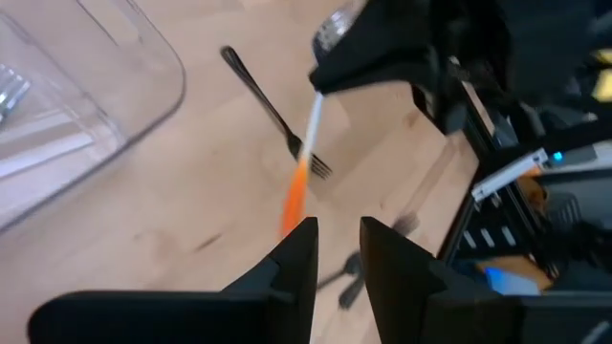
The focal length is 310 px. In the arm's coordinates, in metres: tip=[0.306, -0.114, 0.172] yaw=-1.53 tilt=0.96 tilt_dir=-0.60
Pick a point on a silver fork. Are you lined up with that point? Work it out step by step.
Silver fork: pixel (15, 85)
Spot straight below the gripper: (172, 264)
Error right in the image ≈ -0.120 m
Error up in the image ≈ 0.111 m
Image right, in the arm's axes = (cos(yaw), sin(yaw)) = (cos(-1.53), sin(-1.53)) = (0.041, -0.999)
Image up, in the arm's axes = (-sin(yaw), cos(yaw)) = (0.999, 0.041)
Move = error right × image right + error up × image up = -0.120 × (0.041, -0.999) + 0.111 × (0.999, 0.041) = (0.106, 0.124) m
New position = tip + move = (0.306, -0.114) + (0.106, 0.124) = (0.412, 0.010) m
Length of the move = √(0.106² + 0.124²) = 0.163 m
Lined up (within 0.02 m)? 0.163 ≥ 0.02, so no
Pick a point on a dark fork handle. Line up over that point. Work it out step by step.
Dark fork handle: pixel (230, 56)
Spot straight below the gripper: (172, 264)
Error right in the image ≈ 0.027 m
Error up in the image ≈ 0.214 m
Image right, in the arm's axes = (cos(yaw), sin(yaw)) = (cos(-1.53), sin(-1.53)) = (0.041, -0.999)
Image up, in the arm's axes = (-sin(yaw), cos(yaw)) = (0.999, 0.041)
Move = error right × image right + error up × image up = 0.027 × (0.041, -0.999) + 0.214 × (0.999, 0.041) = (0.215, -0.018) m
New position = tip + move = (0.306, -0.114) + (0.215, -0.018) = (0.521, -0.132) m
Length of the move = √(0.215² + (-0.018)²) = 0.216 m
Lined up already (within 0.02 m)? 0.216 ≥ 0.02, so no
